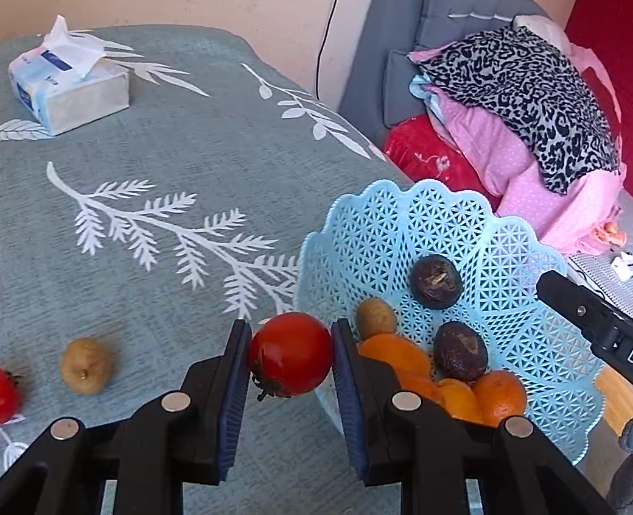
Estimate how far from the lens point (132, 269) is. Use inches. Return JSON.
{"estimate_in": 8.5}
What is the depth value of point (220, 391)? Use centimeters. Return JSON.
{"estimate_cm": 8.3}
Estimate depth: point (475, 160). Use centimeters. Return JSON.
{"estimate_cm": 126.6}
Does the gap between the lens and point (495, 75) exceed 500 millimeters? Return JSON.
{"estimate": true}
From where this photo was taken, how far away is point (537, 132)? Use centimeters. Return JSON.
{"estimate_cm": 102.5}
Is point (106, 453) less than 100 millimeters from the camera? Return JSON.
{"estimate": true}
